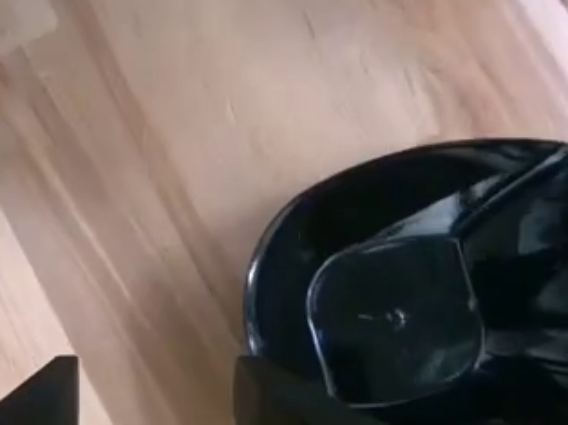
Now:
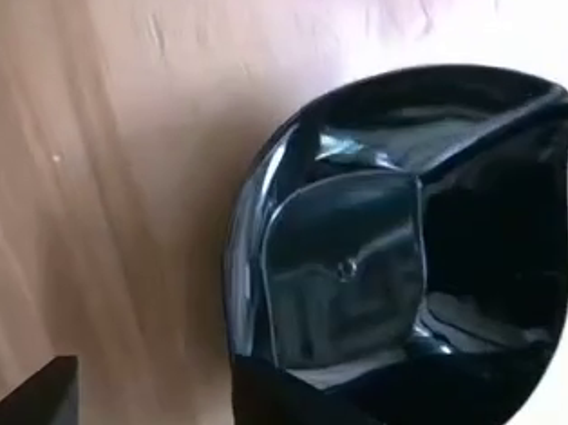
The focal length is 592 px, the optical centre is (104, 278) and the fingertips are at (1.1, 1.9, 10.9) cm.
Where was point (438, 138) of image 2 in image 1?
[461, 201]
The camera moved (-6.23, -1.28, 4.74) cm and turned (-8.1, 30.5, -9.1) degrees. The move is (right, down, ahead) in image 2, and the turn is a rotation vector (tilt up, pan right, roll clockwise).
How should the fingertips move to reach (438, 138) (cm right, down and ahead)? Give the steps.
Match in image 1: (461, 201)
Lens distortion: small
With the camera's turn undone = (461, 201) rotated by (8.1, -30.5, 9.1) degrees = (127, 158)
Parallax in x = 127 - 438 = -311 px
Pixels from centre = 127 - 104 = 23 px
Depth = (focal length * move right - pixels from centre * move ahead) / parallax = (592 * (-6.23) - 23 * 4.74) / (-311) = (-3688.16 - 109.02) / (-311) = -3797.18 / (-311) = 12.2 cm
Right of the camera = (x - centre x) * depth / focal length = (438 - 104) * 12.2 / 592 = 6.9 cm
Down from the camera = (y - centre y) * depth / focal length = (138 - 278) * 12.2 / 592 = -2.9 cm
Offset = (right, down, depth) - fingertips = (6.9, -2.9, 12.2) - (1.1, 1.9, 10.9) = (5.8, -4.8, 1.3) cm
Between the fingers? no
